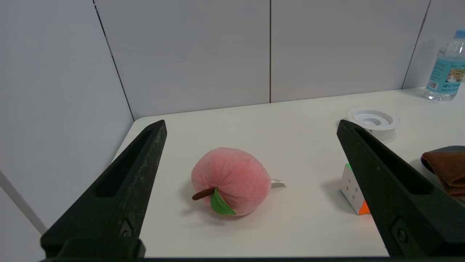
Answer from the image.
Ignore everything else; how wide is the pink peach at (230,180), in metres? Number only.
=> 0.110
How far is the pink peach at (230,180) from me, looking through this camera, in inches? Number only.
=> 12.8
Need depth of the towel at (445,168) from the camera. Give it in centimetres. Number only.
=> 34.8
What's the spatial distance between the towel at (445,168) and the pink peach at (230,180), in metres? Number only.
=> 0.323
